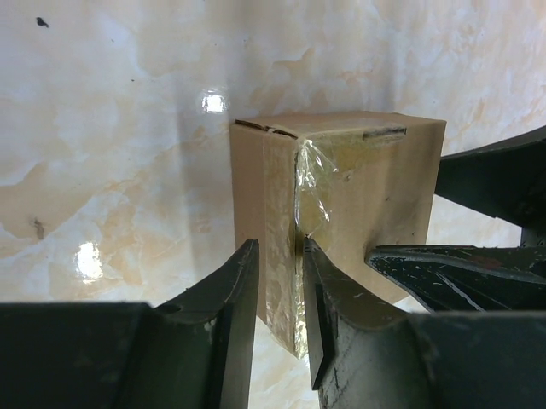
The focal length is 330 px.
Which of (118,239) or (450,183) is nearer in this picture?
(118,239)

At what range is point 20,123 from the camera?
0.422 ft

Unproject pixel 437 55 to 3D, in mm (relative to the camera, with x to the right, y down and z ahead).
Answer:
(123, -115, 255)

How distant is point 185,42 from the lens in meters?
0.153

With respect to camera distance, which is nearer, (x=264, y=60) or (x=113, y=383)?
(x=113, y=383)

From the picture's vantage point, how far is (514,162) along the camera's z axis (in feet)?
0.615

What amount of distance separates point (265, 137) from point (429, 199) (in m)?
0.111

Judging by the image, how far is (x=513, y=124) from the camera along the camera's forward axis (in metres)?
0.357

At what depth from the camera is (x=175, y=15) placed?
0.148 metres

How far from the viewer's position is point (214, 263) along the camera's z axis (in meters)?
0.198

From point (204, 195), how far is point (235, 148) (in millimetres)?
31

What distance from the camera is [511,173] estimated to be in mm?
192

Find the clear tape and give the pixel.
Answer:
(282,213)

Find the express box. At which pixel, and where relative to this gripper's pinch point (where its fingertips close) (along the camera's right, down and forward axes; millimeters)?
(367,187), offset (43, -28, 12)

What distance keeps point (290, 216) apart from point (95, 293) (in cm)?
10.6

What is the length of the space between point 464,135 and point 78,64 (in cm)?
31.0

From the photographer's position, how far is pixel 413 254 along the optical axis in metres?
0.159

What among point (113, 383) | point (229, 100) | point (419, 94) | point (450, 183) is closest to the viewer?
point (113, 383)

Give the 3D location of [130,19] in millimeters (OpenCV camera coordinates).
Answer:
(-62, -78, 139)
